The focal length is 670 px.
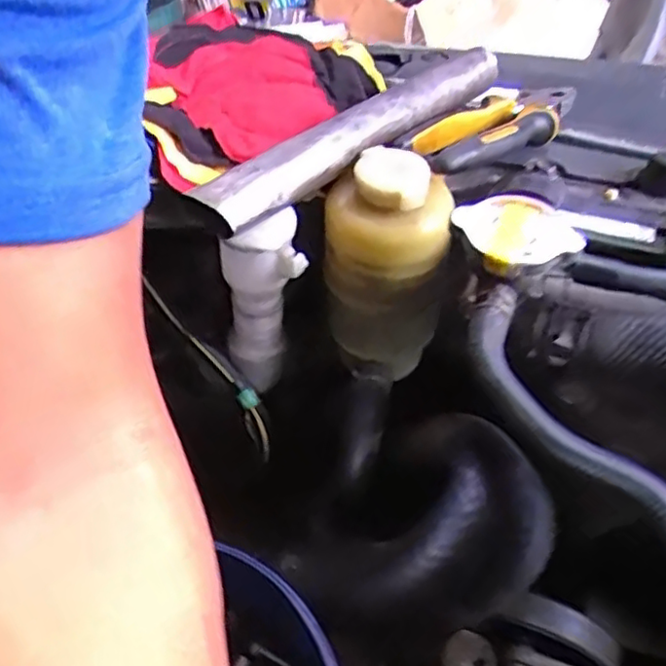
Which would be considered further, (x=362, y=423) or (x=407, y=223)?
(x=362, y=423)

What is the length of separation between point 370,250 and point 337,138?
0.219ft

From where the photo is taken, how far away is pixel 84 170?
0.196 m

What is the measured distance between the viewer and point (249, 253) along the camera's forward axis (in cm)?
35.4

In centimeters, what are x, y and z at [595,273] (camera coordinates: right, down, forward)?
(11.5, -2.6, 29.3)

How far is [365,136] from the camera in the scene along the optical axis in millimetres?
377

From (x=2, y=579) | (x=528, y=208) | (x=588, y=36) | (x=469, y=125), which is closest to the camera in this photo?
(x=2, y=579)

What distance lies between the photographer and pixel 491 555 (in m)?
0.369

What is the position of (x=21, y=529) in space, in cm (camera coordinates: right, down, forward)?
(-8.8, 5.5, 18.9)

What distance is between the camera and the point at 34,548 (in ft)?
0.627

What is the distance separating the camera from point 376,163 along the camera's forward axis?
0.364 m

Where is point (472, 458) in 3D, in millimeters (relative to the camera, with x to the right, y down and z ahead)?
(75, 67, 360)

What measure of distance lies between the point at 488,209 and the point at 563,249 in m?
0.036

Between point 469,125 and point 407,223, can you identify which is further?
point 469,125

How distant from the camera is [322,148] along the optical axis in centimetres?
36.9

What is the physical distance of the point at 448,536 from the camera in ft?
1.125

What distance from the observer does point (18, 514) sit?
18.9 centimetres

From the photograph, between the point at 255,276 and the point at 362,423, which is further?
the point at 362,423

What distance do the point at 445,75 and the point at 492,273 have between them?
19.1 centimetres

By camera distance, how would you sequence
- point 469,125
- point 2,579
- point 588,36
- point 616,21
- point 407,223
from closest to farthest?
point 2,579 < point 407,223 < point 469,125 < point 616,21 < point 588,36

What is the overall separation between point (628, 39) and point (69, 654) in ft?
3.098

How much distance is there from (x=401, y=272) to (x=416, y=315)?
5.8 centimetres
